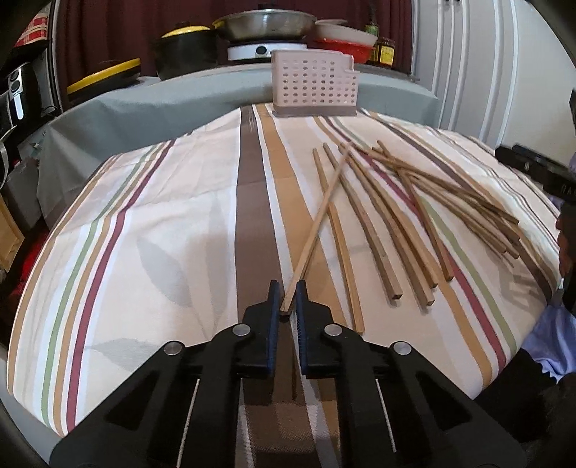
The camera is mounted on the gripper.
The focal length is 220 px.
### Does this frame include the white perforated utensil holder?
yes

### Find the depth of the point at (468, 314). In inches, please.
4 inches

